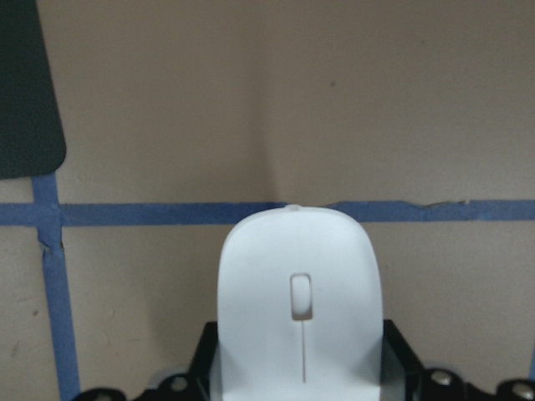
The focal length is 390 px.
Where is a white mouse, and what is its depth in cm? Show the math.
Pixel: (299, 302)
Endpoints: (217, 303), (381, 303)
Apparent size = 381 - 217 = 164 px
True size ≈ 5.7 cm
Depth = focal length · true size / apparent size = 390 · 5.7 / 164 = 13.6 cm
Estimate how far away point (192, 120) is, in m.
0.163
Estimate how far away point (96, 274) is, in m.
0.175
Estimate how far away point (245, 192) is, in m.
0.172
